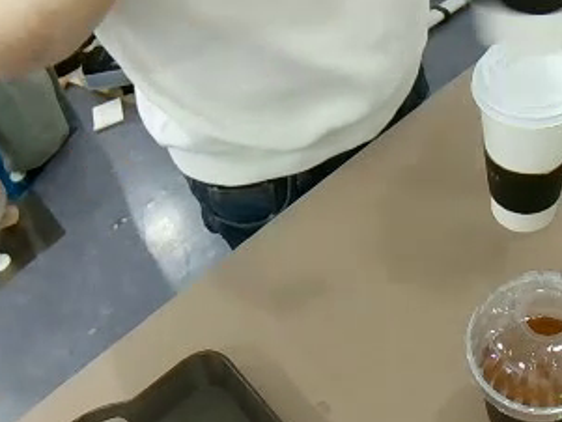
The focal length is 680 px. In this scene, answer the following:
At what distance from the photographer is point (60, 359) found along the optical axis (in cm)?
171.1

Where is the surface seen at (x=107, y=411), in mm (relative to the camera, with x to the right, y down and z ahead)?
(-148, 167, 541)

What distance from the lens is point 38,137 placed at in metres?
2.096

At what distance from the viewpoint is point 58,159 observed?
7.252ft

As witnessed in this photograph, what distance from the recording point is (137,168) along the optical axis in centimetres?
207.0

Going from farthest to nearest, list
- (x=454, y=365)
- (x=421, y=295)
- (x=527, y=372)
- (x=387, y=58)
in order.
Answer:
(x=387, y=58) → (x=421, y=295) → (x=454, y=365) → (x=527, y=372)

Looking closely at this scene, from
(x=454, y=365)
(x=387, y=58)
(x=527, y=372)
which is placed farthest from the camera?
(x=387, y=58)

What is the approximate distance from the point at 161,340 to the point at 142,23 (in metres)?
0.293

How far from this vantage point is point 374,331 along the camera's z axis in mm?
568

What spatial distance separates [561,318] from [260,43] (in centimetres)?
39.0

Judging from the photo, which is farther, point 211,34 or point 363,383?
point 211,34

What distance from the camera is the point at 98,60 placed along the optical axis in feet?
7.976

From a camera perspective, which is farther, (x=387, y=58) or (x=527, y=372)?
(x=387, y=58)

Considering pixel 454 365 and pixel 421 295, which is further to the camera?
pixel 421 295

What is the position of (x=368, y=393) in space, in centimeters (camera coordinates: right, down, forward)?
(7.1, 14.8, 53.5)

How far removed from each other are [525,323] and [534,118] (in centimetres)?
16.9

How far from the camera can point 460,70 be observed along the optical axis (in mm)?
2053

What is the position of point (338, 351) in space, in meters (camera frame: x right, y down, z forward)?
(0.049, 0.119, 0.564)

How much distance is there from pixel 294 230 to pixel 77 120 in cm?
184.6

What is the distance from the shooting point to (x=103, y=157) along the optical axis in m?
2.152

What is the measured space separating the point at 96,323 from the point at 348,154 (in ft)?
3.800

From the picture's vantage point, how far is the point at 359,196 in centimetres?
66.1

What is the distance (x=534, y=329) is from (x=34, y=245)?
6.076 feet
